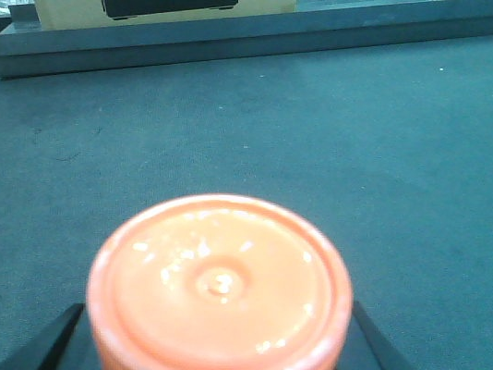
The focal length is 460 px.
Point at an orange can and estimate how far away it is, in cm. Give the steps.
Pixel: (220, 295)
Edges: (90, 319), (349, 319)
Apparent span = 349 - 90 = 259 px
True span ≈ 4.7 cm
Distance = focal length * true span / apparent span = 460 * 4.7 / 259 = 8.3 cm
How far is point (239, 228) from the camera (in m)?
0.10
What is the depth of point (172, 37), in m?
0.82
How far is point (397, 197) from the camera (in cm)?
56.5
